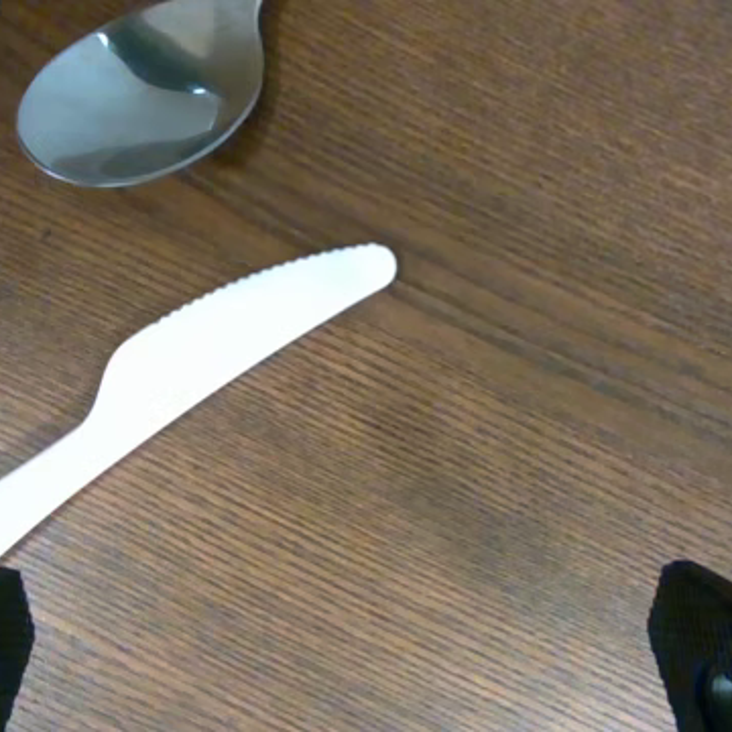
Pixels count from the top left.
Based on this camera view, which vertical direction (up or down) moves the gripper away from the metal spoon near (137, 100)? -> down
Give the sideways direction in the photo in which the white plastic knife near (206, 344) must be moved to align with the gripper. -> right
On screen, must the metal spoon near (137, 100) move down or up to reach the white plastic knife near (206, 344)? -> down
